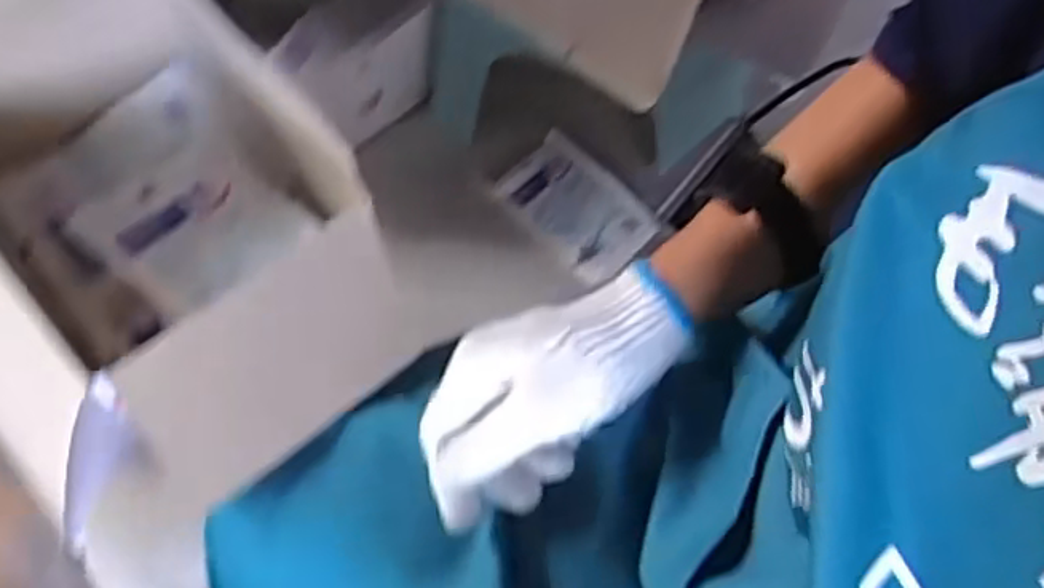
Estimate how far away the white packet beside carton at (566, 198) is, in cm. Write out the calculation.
Edges: (524, 157), (631, 260)
Physical size: about 18.6 cm
Apparent size = sqrt((631 - 524)^2 + (260 - 157)^2) = 149 px
Focal length: about 950 px
Distance from the camera = focal length * physical size / apparent size = 950 * 18.6 / 149 = 118.6 cm
